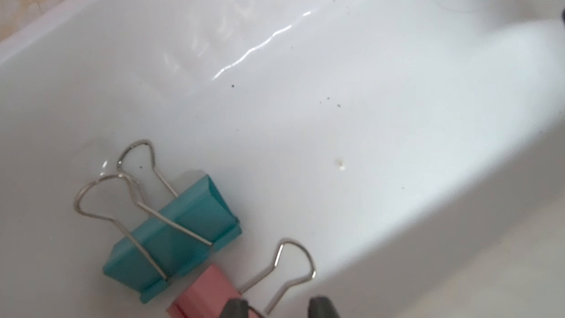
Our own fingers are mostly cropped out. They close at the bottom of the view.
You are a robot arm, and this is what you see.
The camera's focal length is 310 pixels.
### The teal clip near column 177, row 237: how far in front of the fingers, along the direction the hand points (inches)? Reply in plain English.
I'd say 1.5 in.

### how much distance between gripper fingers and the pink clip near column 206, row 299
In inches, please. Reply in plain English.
It's 1.7 in.

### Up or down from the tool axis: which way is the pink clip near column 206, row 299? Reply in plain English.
Shift down.

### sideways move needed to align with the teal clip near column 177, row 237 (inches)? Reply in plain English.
Best guess: 1.6 in left.

